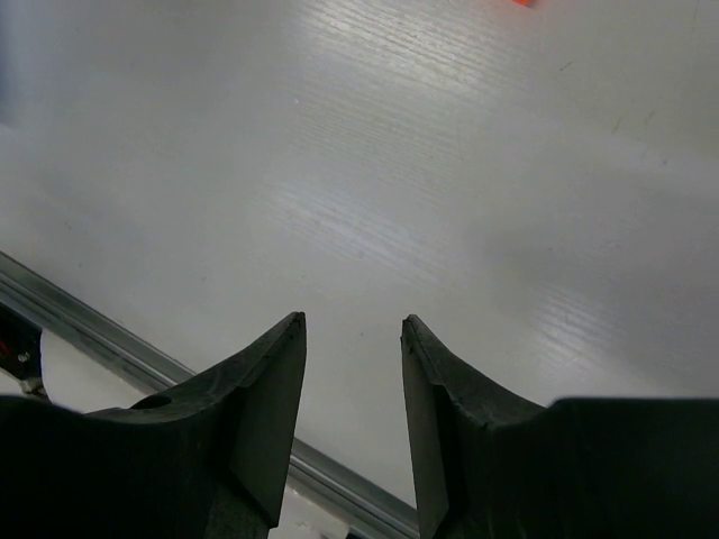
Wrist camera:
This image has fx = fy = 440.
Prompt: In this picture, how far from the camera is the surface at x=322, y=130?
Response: 277 mm.

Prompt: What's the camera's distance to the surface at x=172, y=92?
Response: Roughly 313 mm from the viewpoint.

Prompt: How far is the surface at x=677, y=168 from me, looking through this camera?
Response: Close to 211 mm.

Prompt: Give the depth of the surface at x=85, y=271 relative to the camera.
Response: Depth: 433 mm.

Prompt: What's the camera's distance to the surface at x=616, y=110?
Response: 213 mm.

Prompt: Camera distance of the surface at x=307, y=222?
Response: Estimated at 307 mm.

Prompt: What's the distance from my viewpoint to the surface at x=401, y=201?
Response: Its depth is about 274 mm.

